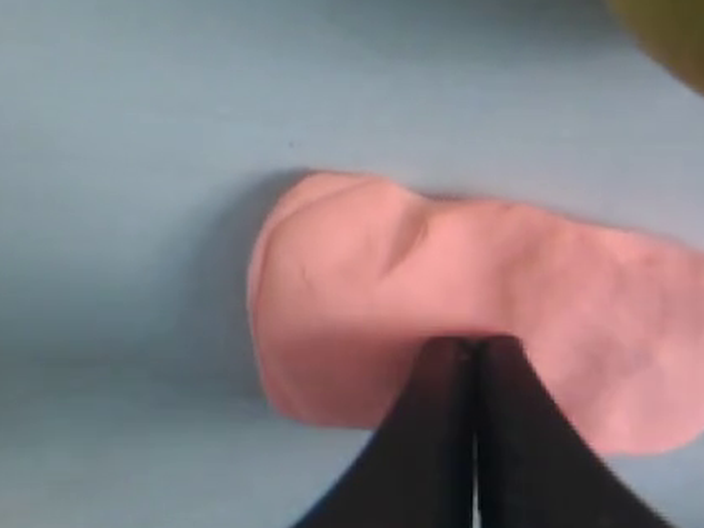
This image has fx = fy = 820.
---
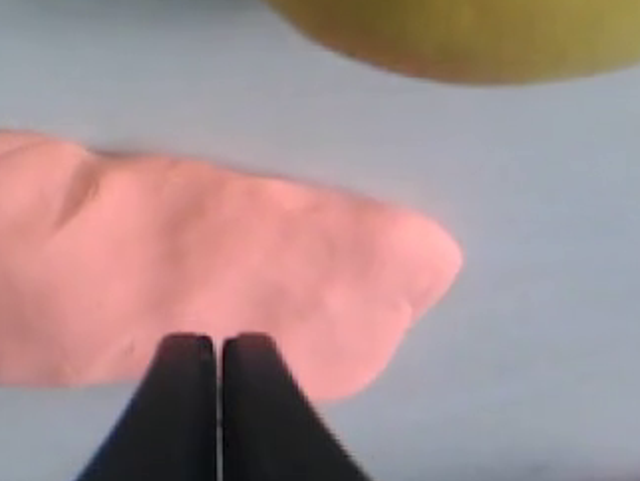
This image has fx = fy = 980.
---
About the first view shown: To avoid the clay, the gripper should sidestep left.
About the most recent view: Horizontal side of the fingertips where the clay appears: left
